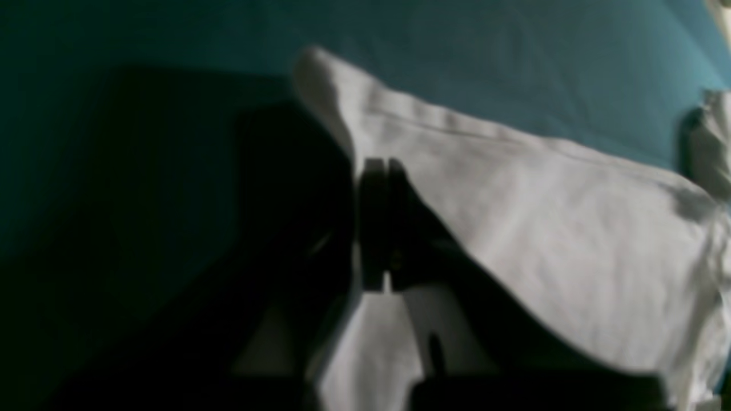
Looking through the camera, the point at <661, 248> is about 24.6 cm away.
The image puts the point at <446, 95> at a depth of 14.5 cm.
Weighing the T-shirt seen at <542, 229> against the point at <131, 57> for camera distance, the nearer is the point at <131, 57>.
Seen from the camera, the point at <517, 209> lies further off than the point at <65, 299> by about 8.7 cm.
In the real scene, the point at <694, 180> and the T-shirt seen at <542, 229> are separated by 24.3 cm, point to point.
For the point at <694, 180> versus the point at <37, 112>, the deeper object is the point at <694, 180>.
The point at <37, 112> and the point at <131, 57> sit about 2.7 cm from each other.
